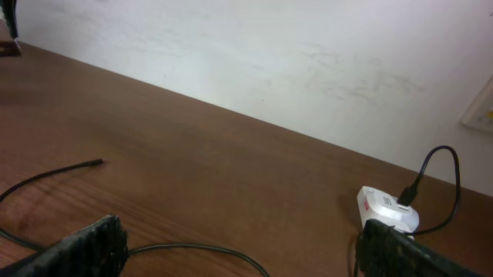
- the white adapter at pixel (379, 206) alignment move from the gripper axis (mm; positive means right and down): (+181, +153)
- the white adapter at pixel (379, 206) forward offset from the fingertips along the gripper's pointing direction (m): 0.20
